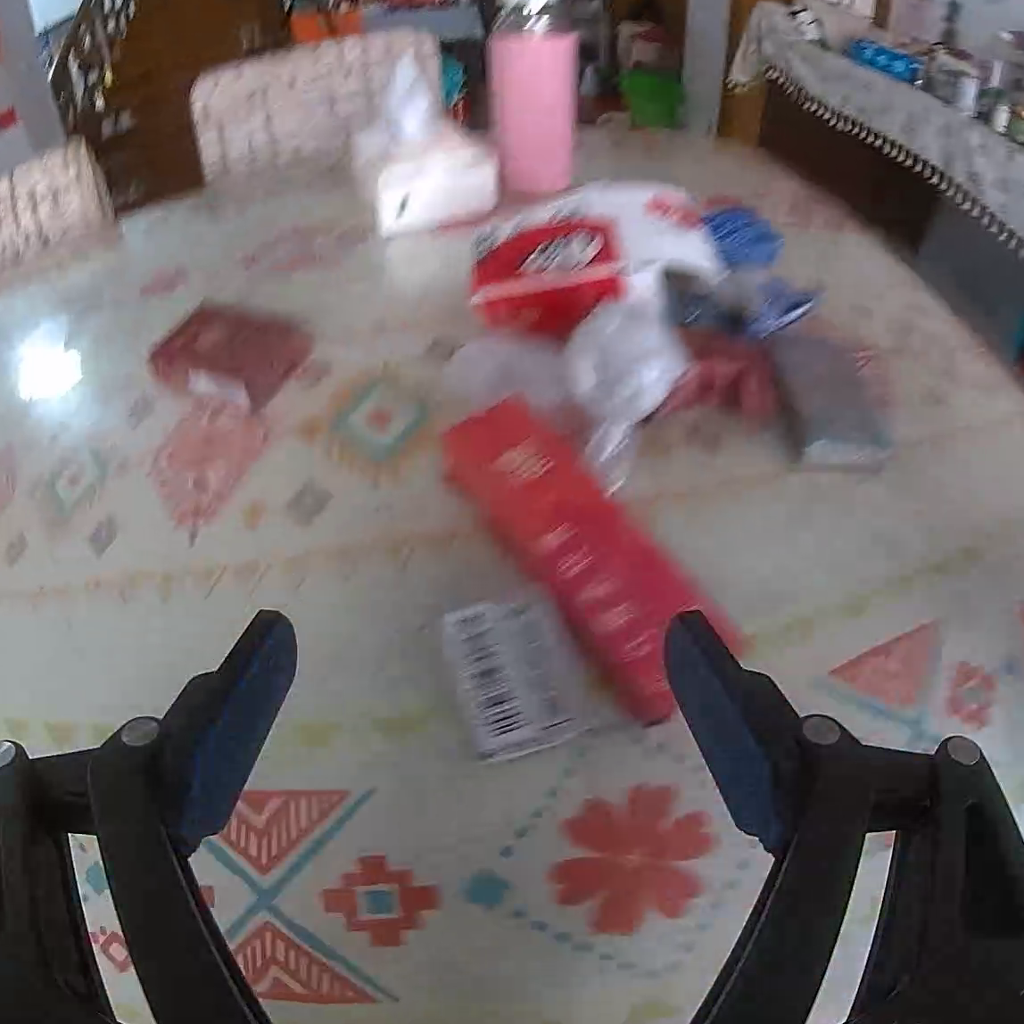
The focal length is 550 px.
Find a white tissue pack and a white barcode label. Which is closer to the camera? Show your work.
White tissue pack: pixel (427, 175), depth: about 35.4 cm
White barcode label: pixel (512, 679), depth: about 14.8 cm
Depths: 14.8 < 35.4
Answer: white barcode label
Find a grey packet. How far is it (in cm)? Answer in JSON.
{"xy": [833, 402], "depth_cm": 24.3}
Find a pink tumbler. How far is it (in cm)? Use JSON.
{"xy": [534, 112], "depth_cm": 35.9}
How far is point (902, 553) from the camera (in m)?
0.197
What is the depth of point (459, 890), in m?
0.135
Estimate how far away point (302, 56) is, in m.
0.644
